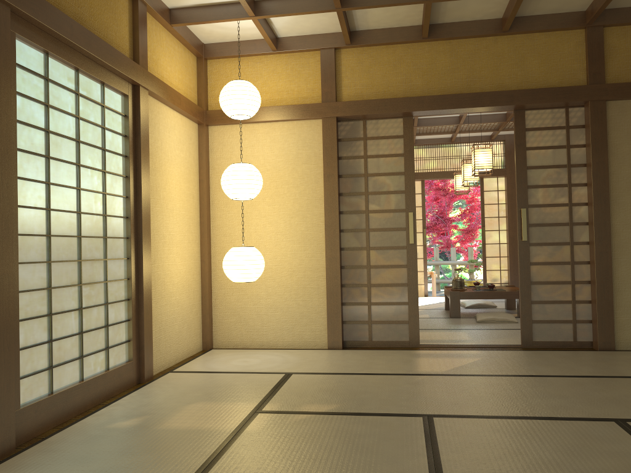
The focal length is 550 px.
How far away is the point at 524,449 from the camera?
2.54 m

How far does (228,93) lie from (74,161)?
1613mm

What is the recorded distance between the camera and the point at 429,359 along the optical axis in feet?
15.1

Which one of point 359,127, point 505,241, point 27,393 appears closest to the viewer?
point 27,393

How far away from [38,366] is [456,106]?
157 inches

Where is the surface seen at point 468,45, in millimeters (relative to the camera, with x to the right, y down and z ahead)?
(1427, -1785, 5115)

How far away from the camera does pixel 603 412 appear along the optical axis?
3.07 m

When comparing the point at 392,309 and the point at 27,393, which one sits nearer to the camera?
the point at 27,393

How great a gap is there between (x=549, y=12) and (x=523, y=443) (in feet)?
12.9

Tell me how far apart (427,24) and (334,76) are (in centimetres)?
98

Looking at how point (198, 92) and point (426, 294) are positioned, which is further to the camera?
point (426, 294)

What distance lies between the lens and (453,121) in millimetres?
8779

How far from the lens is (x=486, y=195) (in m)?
10.3

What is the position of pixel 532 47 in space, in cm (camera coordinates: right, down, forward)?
(199, -174, 502)

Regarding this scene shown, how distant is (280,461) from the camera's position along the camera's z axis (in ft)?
8.10

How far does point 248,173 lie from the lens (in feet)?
15.0

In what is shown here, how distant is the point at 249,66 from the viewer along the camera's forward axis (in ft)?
17.9

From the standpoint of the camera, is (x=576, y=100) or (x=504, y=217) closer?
(x=576, y=100)

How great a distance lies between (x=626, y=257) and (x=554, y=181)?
0.91 metres

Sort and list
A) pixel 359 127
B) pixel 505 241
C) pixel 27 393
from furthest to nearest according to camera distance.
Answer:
1. pixel 505 241
2. pixel 359 127
3. pixel 27 393

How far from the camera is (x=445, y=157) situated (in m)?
10.4

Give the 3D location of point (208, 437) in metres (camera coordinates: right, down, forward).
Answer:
(-0.55, 1.03, 2.81)

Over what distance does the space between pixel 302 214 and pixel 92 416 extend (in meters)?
2.73
